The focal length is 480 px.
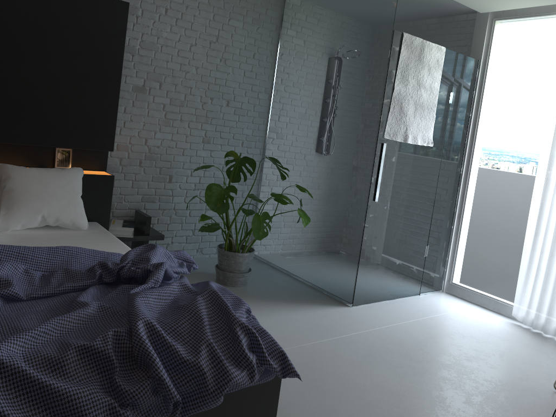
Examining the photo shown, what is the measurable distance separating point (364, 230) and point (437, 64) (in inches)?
58.0

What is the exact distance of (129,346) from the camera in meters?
1.51

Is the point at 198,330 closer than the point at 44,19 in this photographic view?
Yes

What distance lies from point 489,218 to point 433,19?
200cm

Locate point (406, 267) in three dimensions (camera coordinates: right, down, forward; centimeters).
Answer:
(108, 49, 409)

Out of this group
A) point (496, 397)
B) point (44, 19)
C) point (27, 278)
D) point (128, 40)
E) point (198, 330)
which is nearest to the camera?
point (198, 330)

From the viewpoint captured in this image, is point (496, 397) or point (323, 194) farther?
point (323, 194)

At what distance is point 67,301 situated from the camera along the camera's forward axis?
1.85 metres

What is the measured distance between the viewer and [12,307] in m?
1.79

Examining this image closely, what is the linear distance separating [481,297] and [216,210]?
2.44 metres

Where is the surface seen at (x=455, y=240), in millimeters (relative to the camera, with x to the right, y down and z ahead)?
(1604, 286, 4383)

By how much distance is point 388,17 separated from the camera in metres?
3.45

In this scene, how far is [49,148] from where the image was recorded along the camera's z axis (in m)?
3.44

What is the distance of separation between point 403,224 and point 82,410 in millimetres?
3053

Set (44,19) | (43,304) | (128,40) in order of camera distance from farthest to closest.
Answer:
(128,40)
(44,19)
(43,304)

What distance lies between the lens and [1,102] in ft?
10.2

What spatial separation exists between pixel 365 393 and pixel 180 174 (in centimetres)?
243

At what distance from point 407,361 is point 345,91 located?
204cm

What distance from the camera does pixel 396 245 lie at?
3.94m

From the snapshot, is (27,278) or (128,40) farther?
(128,40)

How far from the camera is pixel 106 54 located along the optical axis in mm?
3414

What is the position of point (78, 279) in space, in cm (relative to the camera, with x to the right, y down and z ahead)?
(-83, 30, 204)

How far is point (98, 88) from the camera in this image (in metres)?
3.43
